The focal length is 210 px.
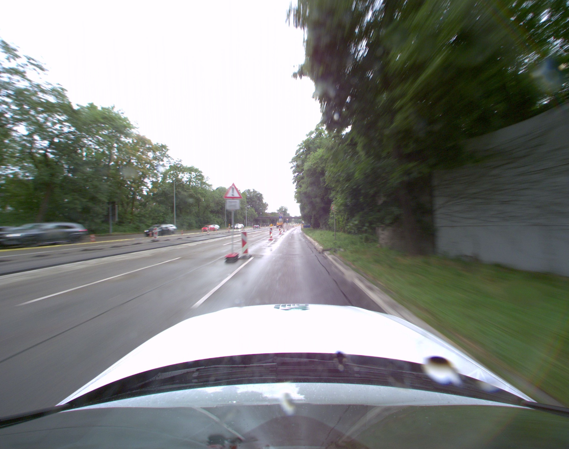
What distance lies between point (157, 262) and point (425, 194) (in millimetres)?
11052

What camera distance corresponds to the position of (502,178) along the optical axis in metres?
6.69

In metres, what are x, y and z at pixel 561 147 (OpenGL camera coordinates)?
(6.82, 1.86, -5.31)

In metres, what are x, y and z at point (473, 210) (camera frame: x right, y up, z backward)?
(6.38, 0.42, -7.36)

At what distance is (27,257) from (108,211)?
2172 centimetres

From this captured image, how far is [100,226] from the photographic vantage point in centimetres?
2708

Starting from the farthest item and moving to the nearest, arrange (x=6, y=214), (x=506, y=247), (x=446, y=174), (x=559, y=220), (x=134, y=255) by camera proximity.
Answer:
1. (x=6, y=214)
2. (x=134, y=255)
3. (x=446, y=174)
4. (x=506, y=247)
5. (x=559, y=220)

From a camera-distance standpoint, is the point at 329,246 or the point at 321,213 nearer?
the point at 329,246

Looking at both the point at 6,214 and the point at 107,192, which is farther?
the point at 107,192

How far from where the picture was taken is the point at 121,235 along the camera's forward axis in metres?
28.2

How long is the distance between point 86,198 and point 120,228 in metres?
7.16

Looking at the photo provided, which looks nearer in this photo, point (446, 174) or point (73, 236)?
point (446, 174)

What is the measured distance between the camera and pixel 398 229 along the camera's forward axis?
9.24m

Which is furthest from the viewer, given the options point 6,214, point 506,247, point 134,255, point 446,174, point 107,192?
point 107,192

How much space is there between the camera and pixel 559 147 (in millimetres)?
5334

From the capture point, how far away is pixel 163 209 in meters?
42.4

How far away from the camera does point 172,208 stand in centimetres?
4550

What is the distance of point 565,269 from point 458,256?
2326 millimetres

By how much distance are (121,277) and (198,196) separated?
144 ft

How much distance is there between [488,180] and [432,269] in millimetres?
4619

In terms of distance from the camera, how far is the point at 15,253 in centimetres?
1149

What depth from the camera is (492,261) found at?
22.9 ft

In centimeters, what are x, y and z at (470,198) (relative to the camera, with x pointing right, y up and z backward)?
(632, 84, -740)
